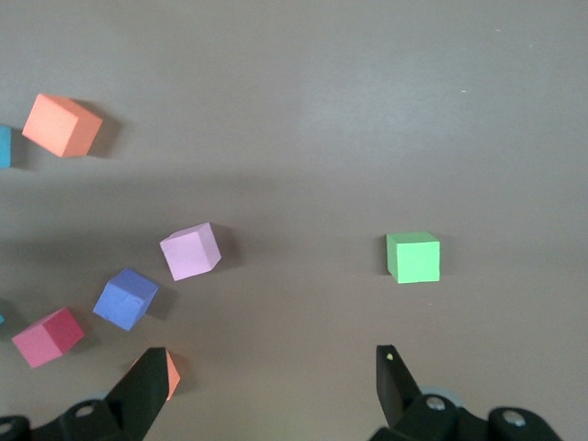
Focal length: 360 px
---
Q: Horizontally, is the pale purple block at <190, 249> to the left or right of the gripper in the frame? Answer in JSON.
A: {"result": "left"}
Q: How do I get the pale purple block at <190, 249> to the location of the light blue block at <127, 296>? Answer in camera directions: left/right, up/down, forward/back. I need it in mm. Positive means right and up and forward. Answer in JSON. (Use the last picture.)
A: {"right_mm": -102, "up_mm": -71, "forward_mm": 22}
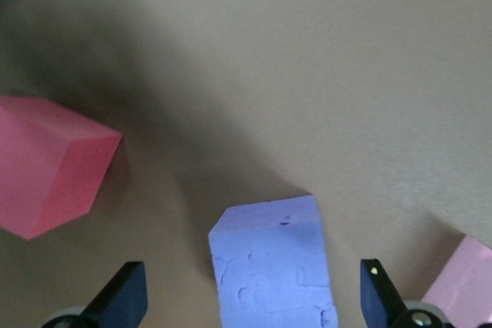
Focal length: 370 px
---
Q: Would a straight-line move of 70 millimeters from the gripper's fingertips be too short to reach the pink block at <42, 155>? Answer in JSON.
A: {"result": true}
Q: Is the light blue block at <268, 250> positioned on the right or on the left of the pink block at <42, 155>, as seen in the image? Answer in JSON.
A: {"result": "right"}
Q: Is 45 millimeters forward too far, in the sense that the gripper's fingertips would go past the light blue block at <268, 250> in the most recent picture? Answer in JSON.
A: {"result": true}
